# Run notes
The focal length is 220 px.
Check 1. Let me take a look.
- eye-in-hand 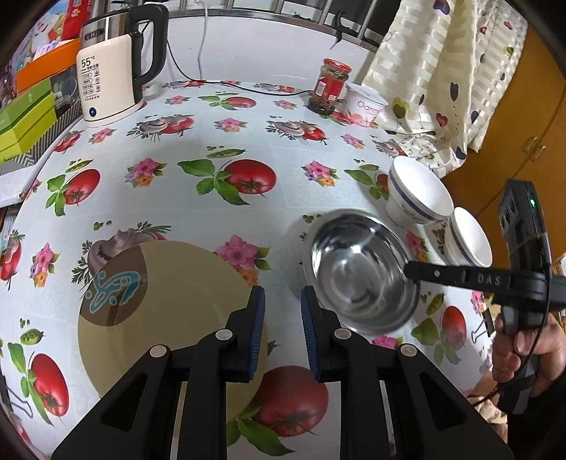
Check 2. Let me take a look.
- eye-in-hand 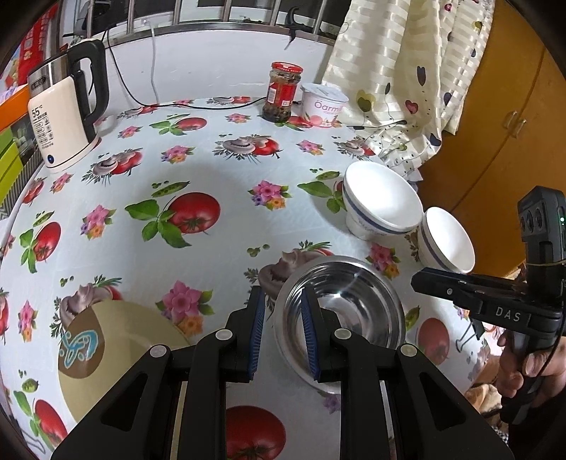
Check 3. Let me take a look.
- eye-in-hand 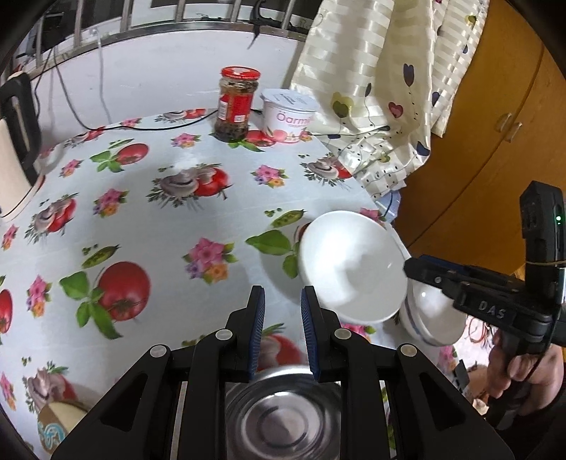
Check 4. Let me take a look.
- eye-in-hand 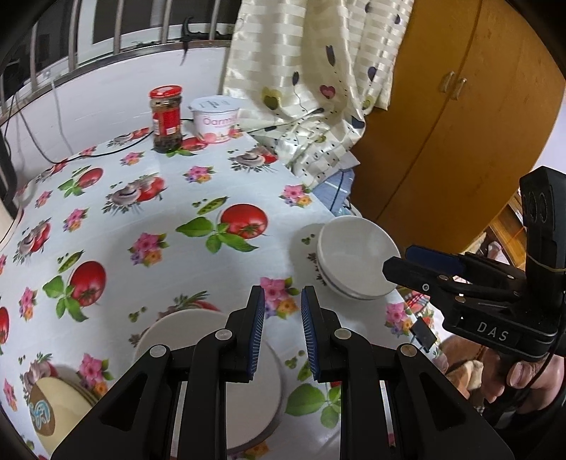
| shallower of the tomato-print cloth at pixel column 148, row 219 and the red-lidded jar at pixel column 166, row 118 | The tomato-print cloth |
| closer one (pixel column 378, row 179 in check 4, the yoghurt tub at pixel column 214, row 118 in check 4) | The yoghurt tub at pixel column 214, row 118 in check 4 |
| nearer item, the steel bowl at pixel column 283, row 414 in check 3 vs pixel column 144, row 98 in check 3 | The steel bowl at pixel column 283, row 414 in check 3 |
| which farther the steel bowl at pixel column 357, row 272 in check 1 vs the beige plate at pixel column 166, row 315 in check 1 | The steel bowl |
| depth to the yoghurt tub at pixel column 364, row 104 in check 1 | 417 millimeters |
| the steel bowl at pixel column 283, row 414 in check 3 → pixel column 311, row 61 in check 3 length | 674 millimeters |
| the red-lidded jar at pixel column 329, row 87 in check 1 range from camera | 381 millimeters |
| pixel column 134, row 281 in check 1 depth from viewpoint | 139 millimeters |
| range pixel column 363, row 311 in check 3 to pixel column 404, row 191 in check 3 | 939 millimeters |
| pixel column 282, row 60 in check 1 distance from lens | 509 millimeters |
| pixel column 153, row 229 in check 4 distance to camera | 267 millimeters |
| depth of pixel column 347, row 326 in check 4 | 239 millimeters |
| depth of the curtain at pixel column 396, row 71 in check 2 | 463 millimeters |
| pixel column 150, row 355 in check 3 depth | 61 millimeters |
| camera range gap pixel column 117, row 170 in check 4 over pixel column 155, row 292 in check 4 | 110 millimeters |
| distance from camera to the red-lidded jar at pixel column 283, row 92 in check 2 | 372 millimeters |
